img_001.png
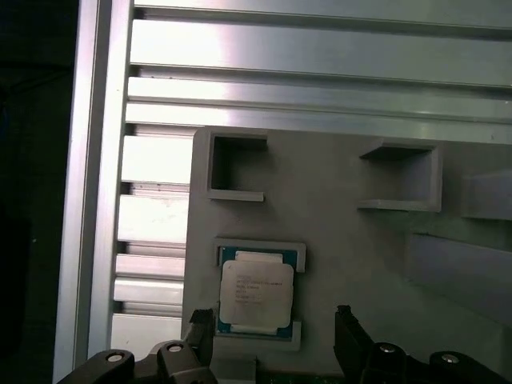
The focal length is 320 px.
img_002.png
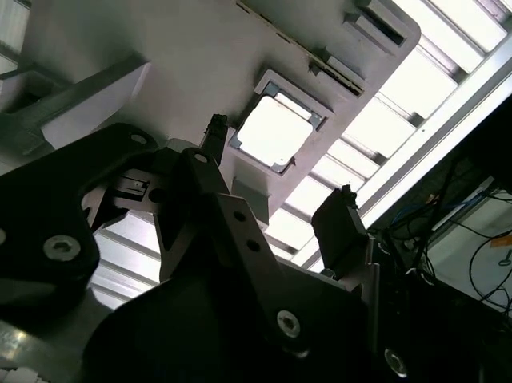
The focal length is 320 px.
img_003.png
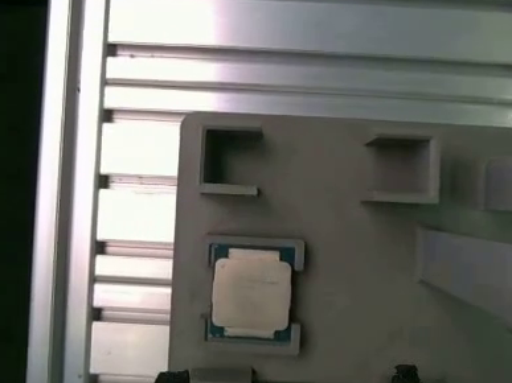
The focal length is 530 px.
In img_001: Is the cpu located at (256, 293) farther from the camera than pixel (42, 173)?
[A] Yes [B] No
[B]
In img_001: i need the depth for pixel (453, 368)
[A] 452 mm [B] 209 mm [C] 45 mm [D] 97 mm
[D]
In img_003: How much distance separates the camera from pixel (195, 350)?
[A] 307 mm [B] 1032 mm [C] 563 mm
[A]
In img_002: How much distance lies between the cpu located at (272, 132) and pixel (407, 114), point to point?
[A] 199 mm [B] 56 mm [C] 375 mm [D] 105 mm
[D]
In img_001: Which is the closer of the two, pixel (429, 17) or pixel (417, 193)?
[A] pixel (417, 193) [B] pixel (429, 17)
[A]
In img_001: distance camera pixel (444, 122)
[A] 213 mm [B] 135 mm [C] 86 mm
[A]
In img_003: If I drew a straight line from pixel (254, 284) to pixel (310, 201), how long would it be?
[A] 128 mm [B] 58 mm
[B]
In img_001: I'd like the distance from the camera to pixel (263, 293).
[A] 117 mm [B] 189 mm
[B]
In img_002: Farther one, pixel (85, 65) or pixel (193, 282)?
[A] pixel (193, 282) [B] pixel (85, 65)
[B]
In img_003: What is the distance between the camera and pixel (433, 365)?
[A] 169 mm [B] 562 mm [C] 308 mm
[C]
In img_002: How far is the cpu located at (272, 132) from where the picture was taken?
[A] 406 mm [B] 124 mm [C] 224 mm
[C]
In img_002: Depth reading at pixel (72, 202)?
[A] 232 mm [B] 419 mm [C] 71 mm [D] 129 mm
[C]
